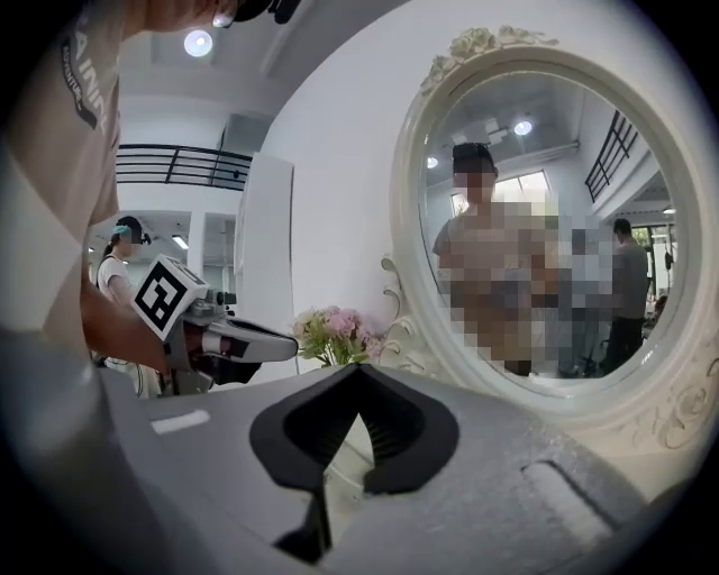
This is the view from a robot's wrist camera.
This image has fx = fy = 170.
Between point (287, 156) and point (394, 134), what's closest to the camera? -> Point (394, 134).
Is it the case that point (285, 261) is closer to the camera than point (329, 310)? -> Nope.
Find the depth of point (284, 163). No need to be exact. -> 0.83 m.
